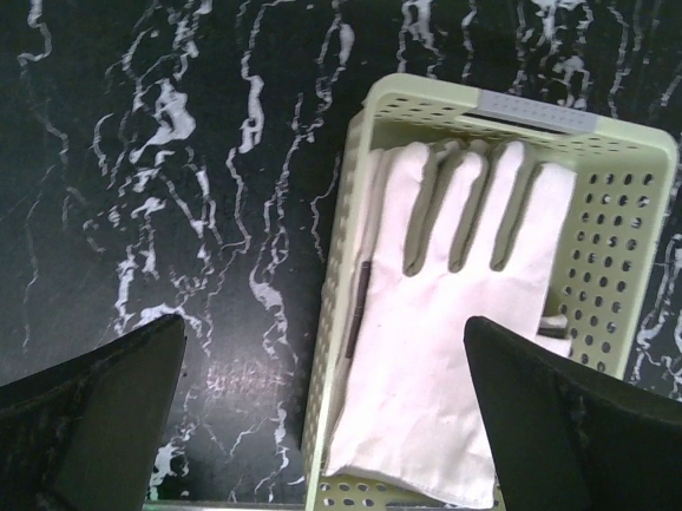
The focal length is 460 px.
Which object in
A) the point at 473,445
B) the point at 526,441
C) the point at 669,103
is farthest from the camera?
the point at 669,103

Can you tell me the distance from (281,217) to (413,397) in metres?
0.16

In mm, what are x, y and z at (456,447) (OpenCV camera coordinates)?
(83, 140, 333)

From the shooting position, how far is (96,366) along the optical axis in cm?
9.6

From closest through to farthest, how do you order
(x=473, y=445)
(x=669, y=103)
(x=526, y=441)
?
(x=526, y=441) → (x=473, y=445) → (x=669, y=103)

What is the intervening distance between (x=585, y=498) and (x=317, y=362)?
259 mm

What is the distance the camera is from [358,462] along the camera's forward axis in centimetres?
33.9

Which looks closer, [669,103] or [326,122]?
[326,122]

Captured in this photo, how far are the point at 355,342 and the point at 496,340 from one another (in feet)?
0.68

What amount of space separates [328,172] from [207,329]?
0.480 feet

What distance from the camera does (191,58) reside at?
0.31 meters

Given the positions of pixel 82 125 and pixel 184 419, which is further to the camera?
pixel 184 419

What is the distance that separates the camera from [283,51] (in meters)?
0.32

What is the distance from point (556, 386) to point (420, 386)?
260 mm

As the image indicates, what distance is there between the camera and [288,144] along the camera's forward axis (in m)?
0.33

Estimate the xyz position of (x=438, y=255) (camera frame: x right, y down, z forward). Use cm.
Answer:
(6.7, 0.0, 32.2)

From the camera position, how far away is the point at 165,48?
305mm

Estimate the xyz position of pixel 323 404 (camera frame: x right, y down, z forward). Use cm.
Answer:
(-1.0, 8.9, 27.5)

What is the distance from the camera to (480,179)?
307 millimetres

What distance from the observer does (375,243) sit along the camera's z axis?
1.017 feet

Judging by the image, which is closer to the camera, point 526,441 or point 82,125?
point 526,441

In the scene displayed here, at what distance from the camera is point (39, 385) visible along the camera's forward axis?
85mm

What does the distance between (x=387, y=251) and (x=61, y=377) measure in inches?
9.45
